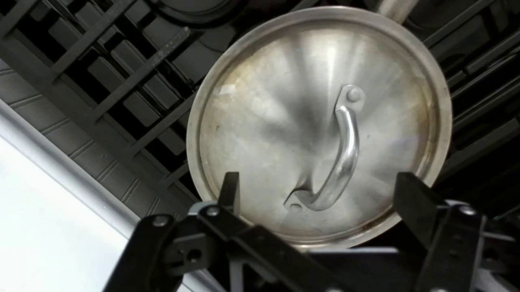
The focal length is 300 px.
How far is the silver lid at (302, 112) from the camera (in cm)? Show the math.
True span ≈ 18.7 cm
Endpoints: (212, 66), (435, 180)
Apparent span = sqrt((435 - 212)^2 + (180 - 66)^2) = 250 px
Distance = focal length * true span / apparent span = 300 * 18.7 / 250 = 22.4 cm
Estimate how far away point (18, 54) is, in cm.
27.3
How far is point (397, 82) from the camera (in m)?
0.201
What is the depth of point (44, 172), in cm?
34.5
